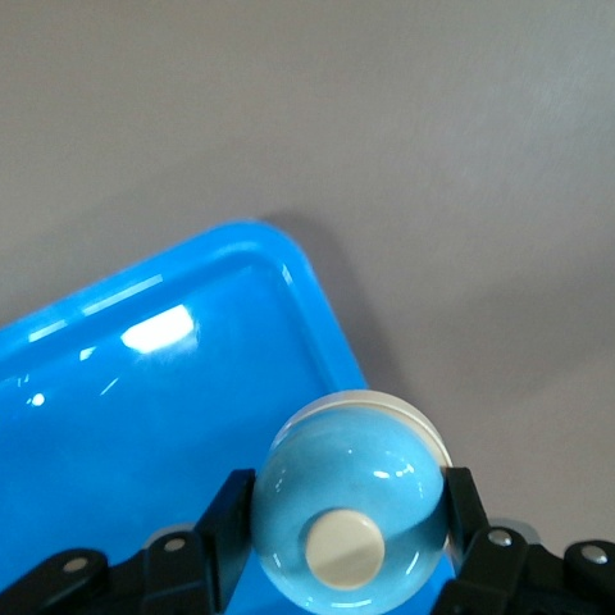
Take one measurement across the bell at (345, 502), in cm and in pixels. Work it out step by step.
Physical span ≈ 5.2 cm
Edges: (252, 498), (446, 508)
Apparent span = √((446 − 252)² + (508 − 498)²) = 194 px
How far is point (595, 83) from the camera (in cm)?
26.6
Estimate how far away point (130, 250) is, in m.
0.280
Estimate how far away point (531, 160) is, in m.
0.272
